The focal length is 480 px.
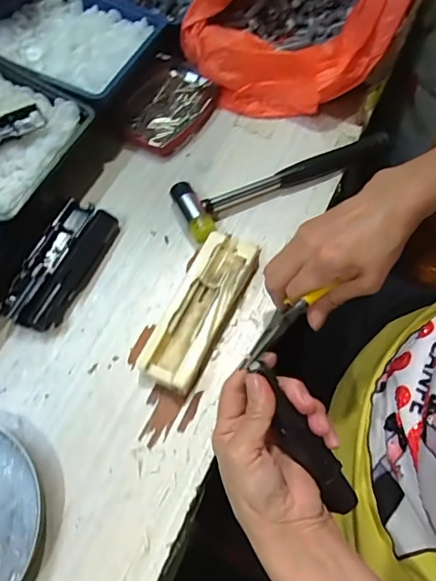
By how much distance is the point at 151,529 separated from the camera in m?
0.334

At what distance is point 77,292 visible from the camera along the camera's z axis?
0.412 meters

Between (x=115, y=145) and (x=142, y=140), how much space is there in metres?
0.029

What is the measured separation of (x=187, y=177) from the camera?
467 mm

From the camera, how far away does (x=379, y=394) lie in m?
0.379

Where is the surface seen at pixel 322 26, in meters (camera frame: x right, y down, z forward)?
(0.122, -0.306, 0.547)

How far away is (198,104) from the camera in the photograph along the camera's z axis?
0.514m

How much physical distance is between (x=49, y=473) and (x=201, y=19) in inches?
17.71

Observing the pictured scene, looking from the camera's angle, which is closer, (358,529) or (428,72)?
(358,529)

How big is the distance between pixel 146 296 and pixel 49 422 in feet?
0.407

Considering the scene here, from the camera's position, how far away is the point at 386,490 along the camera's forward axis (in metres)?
0.350

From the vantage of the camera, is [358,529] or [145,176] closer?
[358,529]

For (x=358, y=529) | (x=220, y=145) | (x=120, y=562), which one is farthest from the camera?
(x=220, y=145)

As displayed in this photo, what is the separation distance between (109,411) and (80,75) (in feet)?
1.064

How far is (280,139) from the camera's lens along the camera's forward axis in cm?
49.7

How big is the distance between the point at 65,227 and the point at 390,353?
30.4cm

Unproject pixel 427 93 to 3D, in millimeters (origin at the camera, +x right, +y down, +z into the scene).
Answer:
(267, -251, 597)

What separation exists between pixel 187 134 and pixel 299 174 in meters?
0.123

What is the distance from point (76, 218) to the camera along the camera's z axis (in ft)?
1.407

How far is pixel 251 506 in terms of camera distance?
287mm

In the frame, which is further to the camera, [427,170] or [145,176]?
[145,176]

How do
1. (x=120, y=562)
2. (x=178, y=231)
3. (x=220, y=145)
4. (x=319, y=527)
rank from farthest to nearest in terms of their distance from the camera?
1. (x=220, y=145)
2. (x=178, y=231)
3. (x=120, y=562)
4. (x=319, y=527)

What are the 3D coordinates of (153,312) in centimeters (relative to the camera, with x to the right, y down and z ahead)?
(-5.5, 1.8, 40.8)
